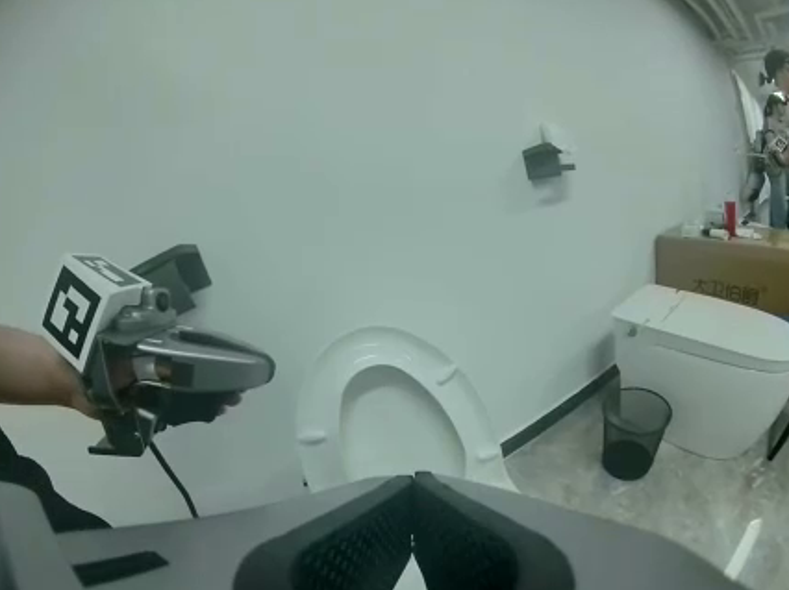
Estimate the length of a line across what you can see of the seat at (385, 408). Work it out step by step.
Actual span ~ 35.0 cm
Opposite edges: (296, 409), (484, 407)
Span in pixels = sqrt((484 - 296)**2 + (409 - 407)**2) = 188 px
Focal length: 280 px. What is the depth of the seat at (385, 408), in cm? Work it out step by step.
Depth = focal length * actual span / span in pixels = 280 * 35.0 / 188 = 52.1 cm
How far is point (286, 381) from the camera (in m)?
0.69
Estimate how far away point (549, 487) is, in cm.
88.3
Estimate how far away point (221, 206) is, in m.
0.53
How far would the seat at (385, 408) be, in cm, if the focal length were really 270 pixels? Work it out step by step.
Depth = focal length * actual span / span in pixels = 270 * 35.0 / 188 = 50.3 cm
